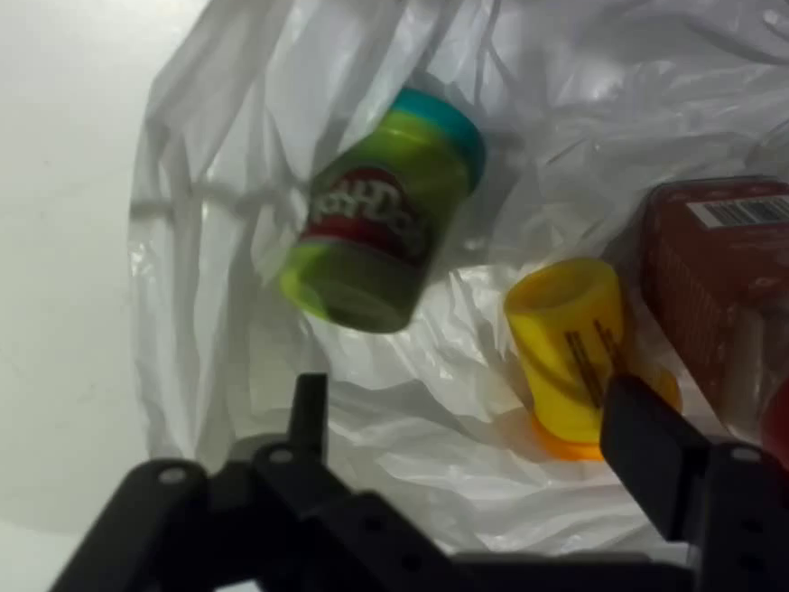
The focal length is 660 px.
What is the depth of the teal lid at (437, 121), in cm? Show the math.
Physical size ≈ 3.5 cm
Opposite edges: (405, 87), (483, 169)
Size in pixels = √((483 − 405)² + (169 − 87)²) = 113 px
Distance from the camera = focal length × physical size / size in pixels = 660 × 3.5 / 113 = 20.4 cm
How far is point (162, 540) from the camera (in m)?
0.097
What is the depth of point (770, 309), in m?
0.156
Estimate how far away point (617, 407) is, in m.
0.158
